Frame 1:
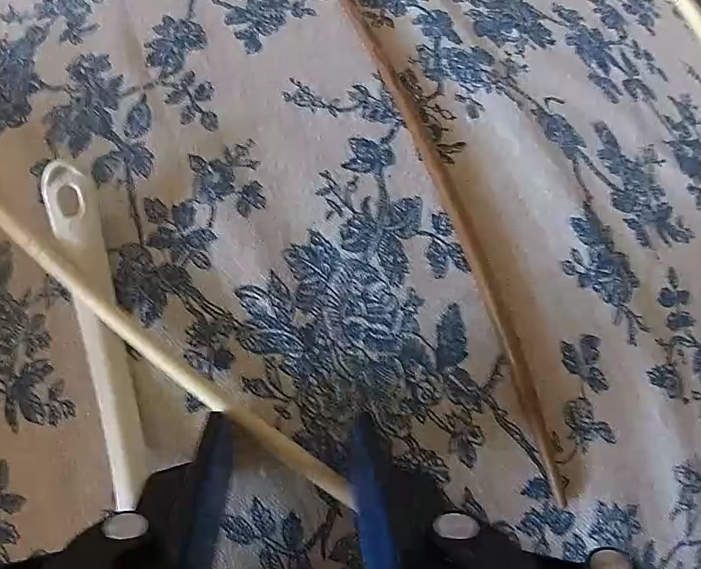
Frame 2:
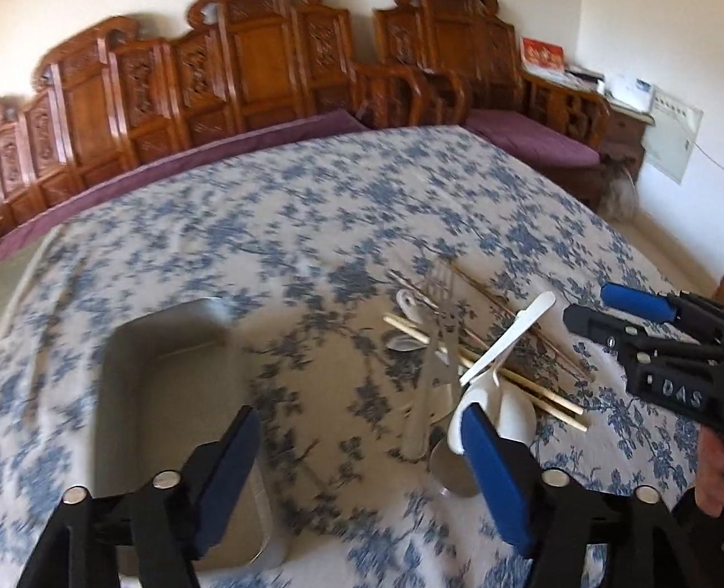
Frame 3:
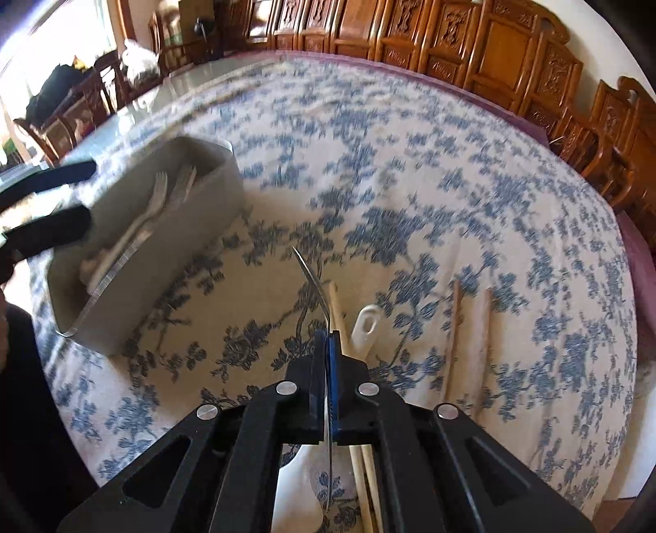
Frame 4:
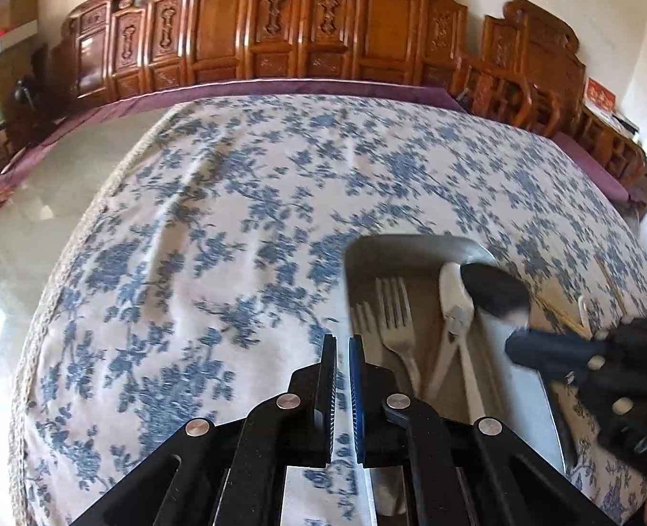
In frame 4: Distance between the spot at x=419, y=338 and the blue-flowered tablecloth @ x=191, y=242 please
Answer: Somewhere around 22.7cm.
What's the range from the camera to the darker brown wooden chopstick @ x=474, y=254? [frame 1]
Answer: Approximately 15.5cm.
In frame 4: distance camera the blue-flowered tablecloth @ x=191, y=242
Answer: 27.0cm from the camera.
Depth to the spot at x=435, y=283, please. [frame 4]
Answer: Roughly 23.6cm from the viewpoint.
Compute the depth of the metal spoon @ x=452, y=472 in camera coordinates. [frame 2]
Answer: Its depth is about 20.9cm.
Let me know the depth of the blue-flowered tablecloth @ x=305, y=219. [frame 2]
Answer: Roughly 44.6cm from the viewpoint.
